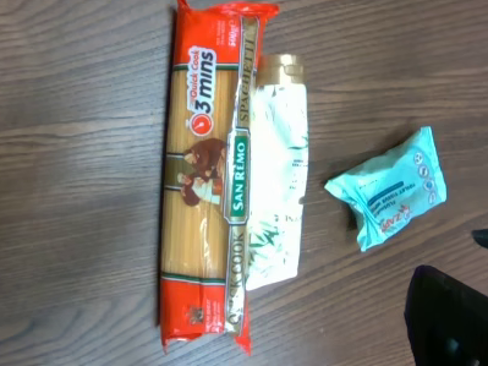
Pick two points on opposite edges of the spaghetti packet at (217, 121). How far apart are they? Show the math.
Physical size ≈ 28.3 cm
Endpoints: (200, 335), (227, 4)
Apparent size = √((227 - 200)² + (335 - 4)²) = 332 px
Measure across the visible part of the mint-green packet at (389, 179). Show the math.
Physical size ≈ 7.0 cm
Endpoints: (377, 157), (411, 218)
Apparent size = √((411 - 377)² + (218 - 157)²) = 70 px
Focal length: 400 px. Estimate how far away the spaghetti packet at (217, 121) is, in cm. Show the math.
Distance from the camera = focal length · physical size / apparent size = 400 · 28.3 / 332 = 34.1 cm
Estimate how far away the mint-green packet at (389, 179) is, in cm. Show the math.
Distance from the camera = focal length · physical size / apparent size = 400 · 7.0 / 70 = 40.0 cm
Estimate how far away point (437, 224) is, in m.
0.44
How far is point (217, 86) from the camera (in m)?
0.34
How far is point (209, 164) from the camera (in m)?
0.34
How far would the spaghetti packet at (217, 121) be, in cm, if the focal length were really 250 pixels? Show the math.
Distance from the camera = focal length · physical size / apparent size = 250 · 28.3 / 332 = 21.3 cm
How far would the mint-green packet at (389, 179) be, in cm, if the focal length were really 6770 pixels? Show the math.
Distance from the camera = focal length · physical size / apparent size = 6770 · 7.0 / 70 = 677.0 cm
